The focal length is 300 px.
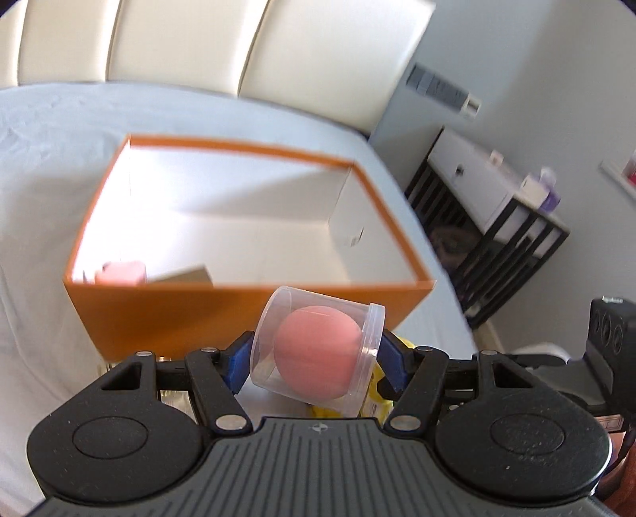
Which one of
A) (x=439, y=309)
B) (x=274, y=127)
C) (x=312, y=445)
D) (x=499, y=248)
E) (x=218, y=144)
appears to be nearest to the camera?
(x=312, y=445)

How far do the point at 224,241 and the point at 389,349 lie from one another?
29.2 cm

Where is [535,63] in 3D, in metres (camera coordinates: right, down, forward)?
(0.875, -0.815, 0.740)

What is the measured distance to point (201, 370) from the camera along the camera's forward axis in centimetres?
8.4

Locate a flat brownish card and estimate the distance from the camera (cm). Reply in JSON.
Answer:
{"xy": [185, 275], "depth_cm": 24.9}

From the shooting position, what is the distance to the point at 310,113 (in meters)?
0.85

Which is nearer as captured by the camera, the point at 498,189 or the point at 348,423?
the point at 348,423

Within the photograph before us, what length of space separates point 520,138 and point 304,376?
54.91 inches

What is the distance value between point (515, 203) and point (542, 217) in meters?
0.15

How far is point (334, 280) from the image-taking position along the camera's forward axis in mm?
383

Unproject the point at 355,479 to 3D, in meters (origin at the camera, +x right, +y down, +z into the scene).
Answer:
(0.006, 0.039, 0.043)

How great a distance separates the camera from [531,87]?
825mm

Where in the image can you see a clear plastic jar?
(318, 350)

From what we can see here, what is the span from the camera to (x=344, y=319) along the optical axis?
13.4cm

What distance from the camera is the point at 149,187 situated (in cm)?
31.7

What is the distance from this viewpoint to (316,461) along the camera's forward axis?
4.7 centimetres

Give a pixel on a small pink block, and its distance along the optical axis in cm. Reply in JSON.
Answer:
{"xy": [121, 273], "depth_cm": 22.7}

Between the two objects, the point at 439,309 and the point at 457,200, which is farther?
the point at 457,200

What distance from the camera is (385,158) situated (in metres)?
1.08

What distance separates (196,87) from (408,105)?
2.372 feet
